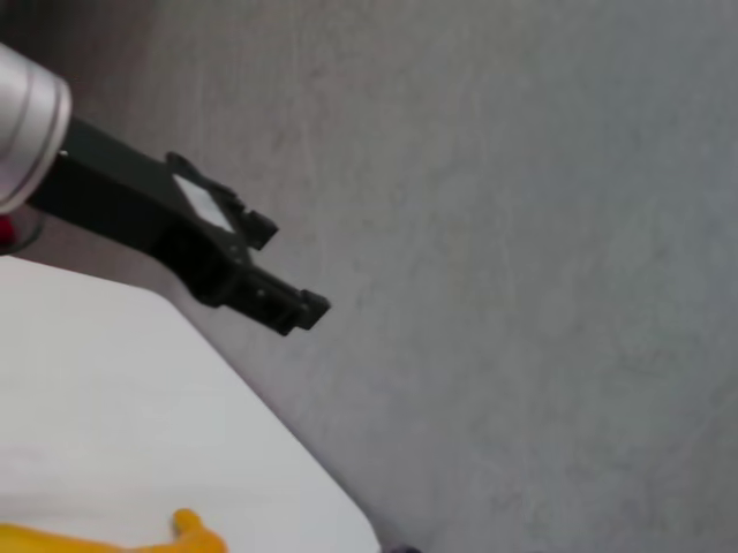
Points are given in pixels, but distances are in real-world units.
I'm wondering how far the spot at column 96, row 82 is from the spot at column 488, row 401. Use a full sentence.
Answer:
The estimated distance from the spot at column 96, row 82 to the spot at column 488, row 401 is 770 mm.
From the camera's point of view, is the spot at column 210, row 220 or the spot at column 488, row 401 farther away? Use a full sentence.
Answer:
Between the spot at column 488, row 401 and the spot at column 210, row 220, the more distant from the lens is the spot at column 488, row 401.
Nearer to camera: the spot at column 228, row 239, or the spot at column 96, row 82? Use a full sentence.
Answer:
Weighing the spot at column 228, row 239 against the spot at column 96, row 82 for camera distance, the nearer is the spot at column 228, row 239.
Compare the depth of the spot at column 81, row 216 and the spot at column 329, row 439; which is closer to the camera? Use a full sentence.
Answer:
Checking the spot at column 81, row 216 against the spot at column 329, row 439, the one with less depth is the spot at column 81, row 216.
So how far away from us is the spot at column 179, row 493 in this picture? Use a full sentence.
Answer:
The spot at column 179, row 493 has a depth from the camera of 515 mm.
